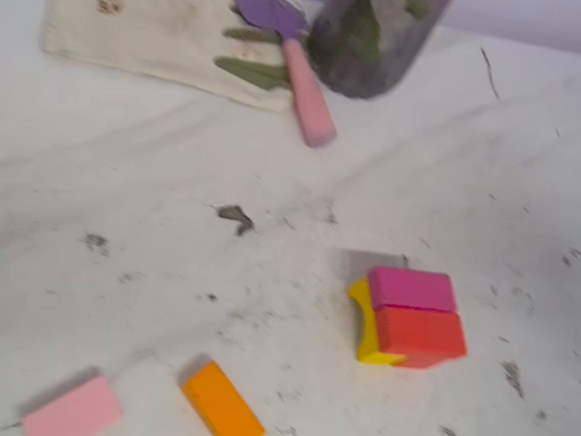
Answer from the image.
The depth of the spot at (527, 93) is 67.9 cm.
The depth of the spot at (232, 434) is 33.5 cm.
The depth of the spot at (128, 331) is 34.8 cm.
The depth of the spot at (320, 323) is 42.3 cm.
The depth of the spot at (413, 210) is 52.3 cm.
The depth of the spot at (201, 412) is 33.6 cm.
